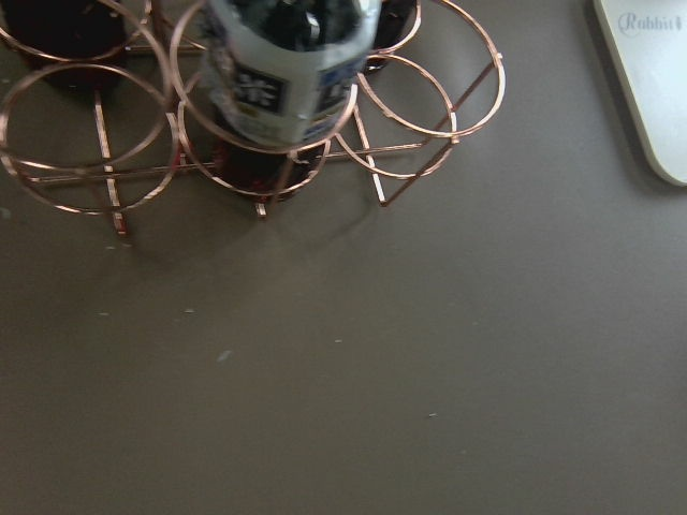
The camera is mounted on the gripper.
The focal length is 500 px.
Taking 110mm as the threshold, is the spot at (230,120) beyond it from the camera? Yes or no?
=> yes
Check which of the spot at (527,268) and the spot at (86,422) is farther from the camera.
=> The spot at (527,268) is the farther one.
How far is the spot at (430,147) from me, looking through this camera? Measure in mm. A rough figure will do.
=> 394mm or so.
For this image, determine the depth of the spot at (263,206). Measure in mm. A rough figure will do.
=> 345mm from the camera.
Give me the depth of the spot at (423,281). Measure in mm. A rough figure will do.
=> It's about 367mm away.
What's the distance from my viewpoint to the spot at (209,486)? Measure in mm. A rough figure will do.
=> It's about 298mm away.
